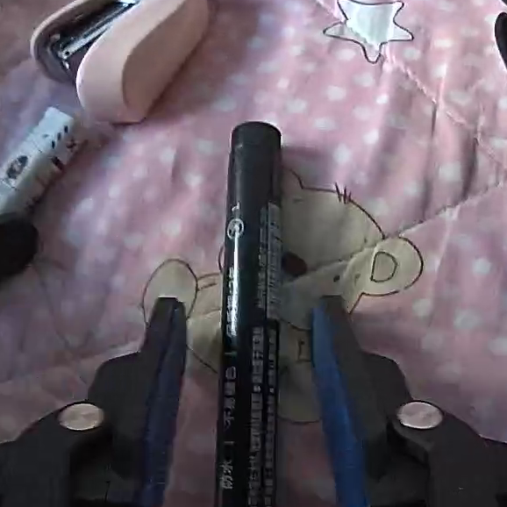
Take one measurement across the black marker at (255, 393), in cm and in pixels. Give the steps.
True span: about 1.3 cm
Edges: (218, 393), (278, 394)
Apparent span = sqrt((278 - 218)^2 + (394 - 393)^2) = 60 px
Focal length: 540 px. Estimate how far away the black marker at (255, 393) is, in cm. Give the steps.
Distance = focal length * true span / apparent span = 540 * 1.3 / 60 = 11.7 cm
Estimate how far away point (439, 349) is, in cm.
11.4
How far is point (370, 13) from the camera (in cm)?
16.7
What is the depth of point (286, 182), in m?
0.146
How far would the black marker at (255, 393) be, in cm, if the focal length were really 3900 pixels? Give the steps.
Distance = focal length * true span / apparent span = 3900 * 1.3 / 60 = 84.5 cm
